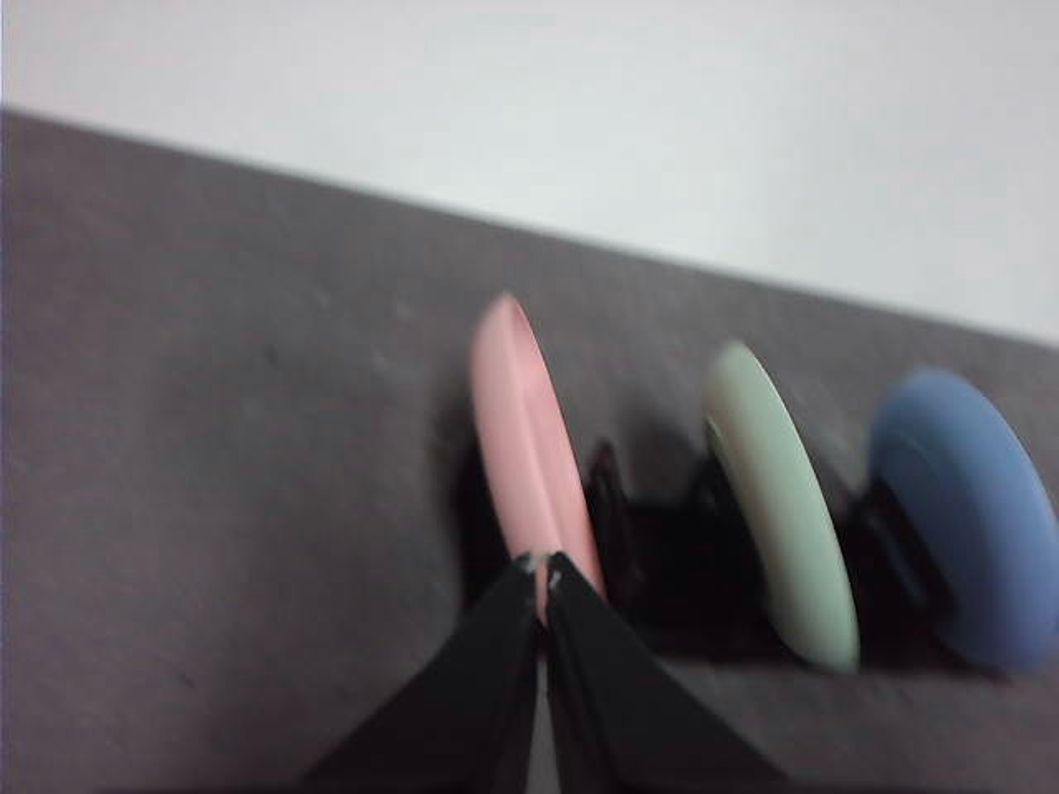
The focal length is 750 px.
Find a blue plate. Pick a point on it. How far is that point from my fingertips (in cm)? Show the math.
Where the fingertips would meet: at (548, 578), depth ≈ 12.3 cm
Blue plate: at (950, 459), depth ≈ 42.5 cm
Forward = object depth − fingertip depth = 42.5 − 12.3 = 30.2 cm
Right of the fingertips ≈ 22.9 cm
Down from the fingertips ≈ 0.5 cm
Distance = √(forward² + right² + down²) = √(30.2² + 22.9² + 0.5²) = 37.9 cm
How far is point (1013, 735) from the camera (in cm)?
49.7
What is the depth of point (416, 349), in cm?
59.3
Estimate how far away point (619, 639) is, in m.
0.093
